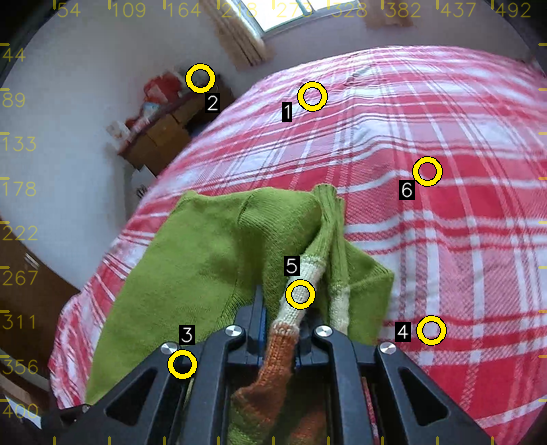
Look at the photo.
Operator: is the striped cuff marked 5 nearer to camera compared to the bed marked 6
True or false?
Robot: True
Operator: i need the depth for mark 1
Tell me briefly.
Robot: 36 cm or so.
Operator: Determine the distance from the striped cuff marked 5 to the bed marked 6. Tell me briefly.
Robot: ~14 cm
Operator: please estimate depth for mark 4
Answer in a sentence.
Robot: It's about 7 cm away.
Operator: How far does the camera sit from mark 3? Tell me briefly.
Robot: Around 6 cm.
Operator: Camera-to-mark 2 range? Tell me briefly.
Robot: Somewhere near 167 cm.
